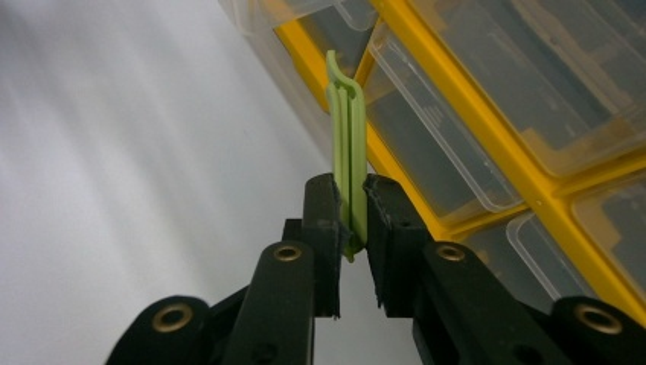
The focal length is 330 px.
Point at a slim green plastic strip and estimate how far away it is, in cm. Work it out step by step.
Location: (348, 163)
Edges: (344, 74), (357, 250)
Size in pixels = √((357 - 344)² + (250 - 74)²) = 176 px
Actual size ≈ 4.7 cm
Distance = focal length · actual size / size in pixels = 330 · 4.7 / 176 = 8.8 cm
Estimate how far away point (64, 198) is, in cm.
22.1
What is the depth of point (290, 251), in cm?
7.0
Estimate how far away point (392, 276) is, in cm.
7.5
